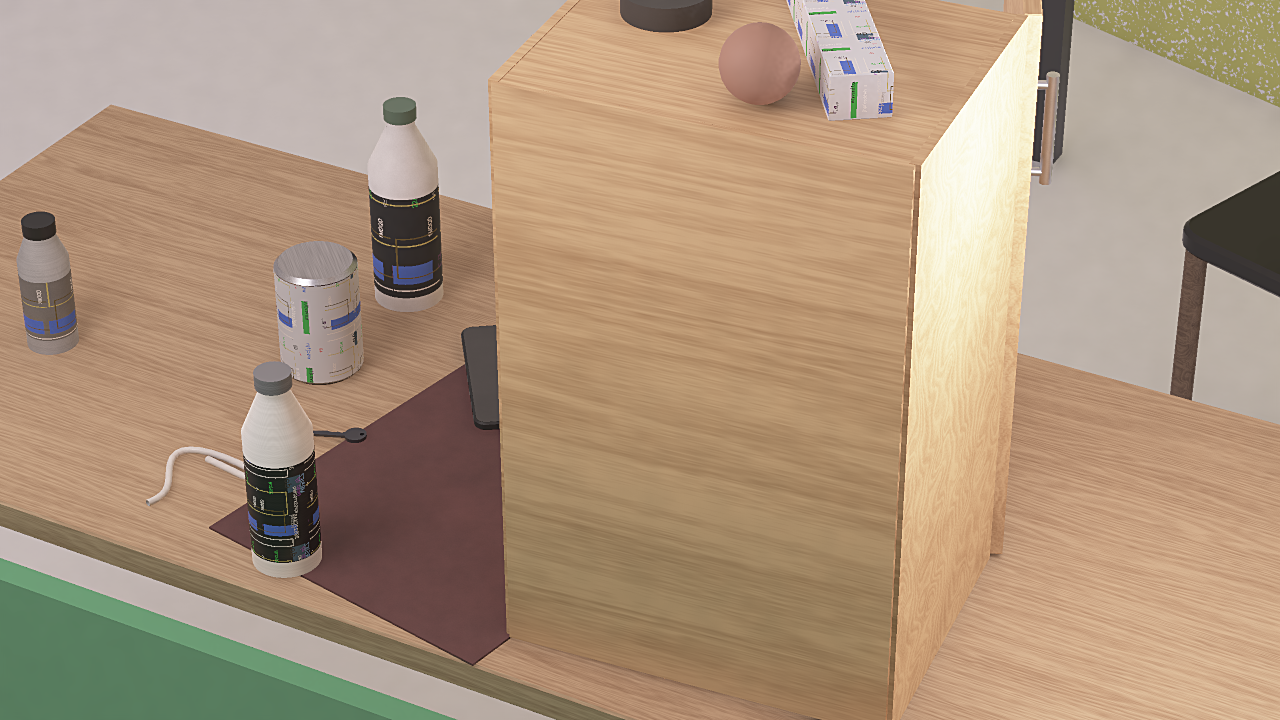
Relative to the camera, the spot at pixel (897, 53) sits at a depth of 219 cm.
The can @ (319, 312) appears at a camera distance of 268 cm.
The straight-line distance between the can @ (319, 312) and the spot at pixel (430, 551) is 28 cm.
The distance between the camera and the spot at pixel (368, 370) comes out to 275 cm.
